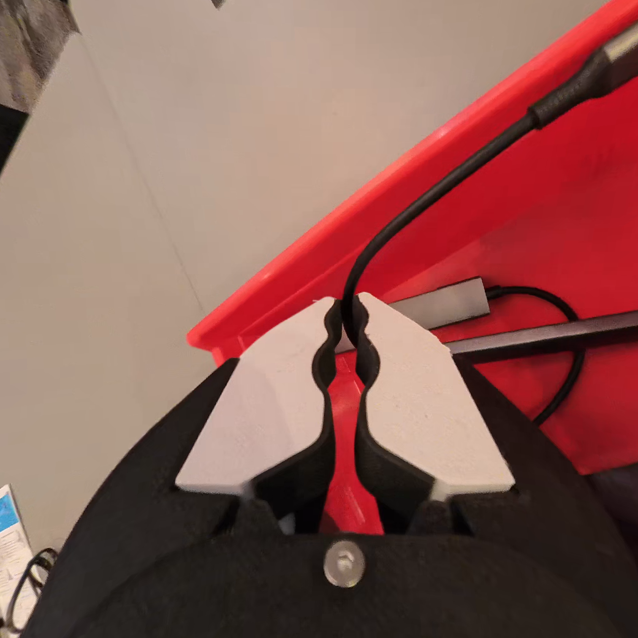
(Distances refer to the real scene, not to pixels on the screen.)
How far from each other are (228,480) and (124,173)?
38.6cm

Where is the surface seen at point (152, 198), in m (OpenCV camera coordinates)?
(-0.156, -0.113, 0.343)

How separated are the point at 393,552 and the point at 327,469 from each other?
0.084 ft

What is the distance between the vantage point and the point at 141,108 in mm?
333

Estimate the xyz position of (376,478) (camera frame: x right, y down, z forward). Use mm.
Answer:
(12, 34, 70)

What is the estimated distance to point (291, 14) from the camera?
0.240m

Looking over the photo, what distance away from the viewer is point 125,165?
361 mm

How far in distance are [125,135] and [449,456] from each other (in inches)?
16.08

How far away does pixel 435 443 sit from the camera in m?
0.068

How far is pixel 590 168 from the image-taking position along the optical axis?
5.78 inches

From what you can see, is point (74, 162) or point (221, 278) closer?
point (221, 278)

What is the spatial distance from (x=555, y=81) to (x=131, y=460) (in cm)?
13.4

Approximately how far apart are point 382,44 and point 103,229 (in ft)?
1.095

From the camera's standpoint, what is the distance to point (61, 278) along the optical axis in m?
0.449

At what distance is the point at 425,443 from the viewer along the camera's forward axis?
68mm

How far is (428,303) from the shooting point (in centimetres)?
18.1

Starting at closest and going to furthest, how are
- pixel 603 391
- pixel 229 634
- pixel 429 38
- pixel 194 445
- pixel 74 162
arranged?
pixel 229 634 < pixel 194 445 < pixel 603 391 < pixel 429 38 < pixel 74 162

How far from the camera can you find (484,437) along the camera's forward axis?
2.69 inches

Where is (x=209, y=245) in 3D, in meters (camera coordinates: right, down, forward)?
(-0.092, -0.061, 0.303)

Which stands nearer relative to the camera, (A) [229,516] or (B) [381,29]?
(A) [229,516]

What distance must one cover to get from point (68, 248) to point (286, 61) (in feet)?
1.134

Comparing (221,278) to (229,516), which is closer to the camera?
(229,516)

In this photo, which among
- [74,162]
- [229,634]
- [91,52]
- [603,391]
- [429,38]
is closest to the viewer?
[229,634]
